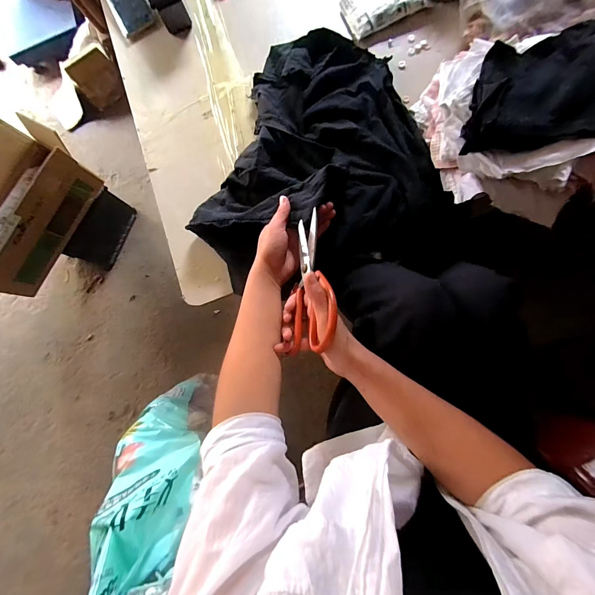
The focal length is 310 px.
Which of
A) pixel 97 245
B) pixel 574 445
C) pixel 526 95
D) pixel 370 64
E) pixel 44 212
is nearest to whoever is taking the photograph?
pixel 574 445

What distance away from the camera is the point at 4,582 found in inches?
37.44

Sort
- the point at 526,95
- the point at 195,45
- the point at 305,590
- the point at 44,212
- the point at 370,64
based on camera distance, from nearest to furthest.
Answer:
the point at 305,590 → the point at 526,95 → the point at 370,64 → the point at 195,45 → the point at 44,212

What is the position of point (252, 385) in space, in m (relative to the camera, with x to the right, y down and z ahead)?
(-0.057, 0.111, 0.389)

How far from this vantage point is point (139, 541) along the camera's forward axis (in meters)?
0.51

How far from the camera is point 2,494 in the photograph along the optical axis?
1.02 m

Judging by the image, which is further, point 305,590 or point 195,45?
point 195,45

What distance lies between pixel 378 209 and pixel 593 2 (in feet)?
1.47

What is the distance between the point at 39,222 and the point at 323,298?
0.80m

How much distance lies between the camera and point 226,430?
13.50 inches

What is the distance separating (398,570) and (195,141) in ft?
2.12

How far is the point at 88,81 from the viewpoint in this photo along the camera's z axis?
1019mm

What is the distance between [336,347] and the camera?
35.0 cm

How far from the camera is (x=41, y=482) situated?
976 millimetres

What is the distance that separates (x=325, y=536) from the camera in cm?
22.3

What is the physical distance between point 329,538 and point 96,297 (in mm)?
1087

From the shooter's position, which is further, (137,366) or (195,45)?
(137,366)

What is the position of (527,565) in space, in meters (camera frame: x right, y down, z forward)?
(0.180, 0.210, 0.244)

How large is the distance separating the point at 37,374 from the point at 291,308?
1.06 meters

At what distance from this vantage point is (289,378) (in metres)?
0.95

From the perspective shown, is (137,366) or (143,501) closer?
(143,501)

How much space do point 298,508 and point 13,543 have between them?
1.25m

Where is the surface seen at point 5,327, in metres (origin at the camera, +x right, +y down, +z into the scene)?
(-0.994, 0.102, 1.059)
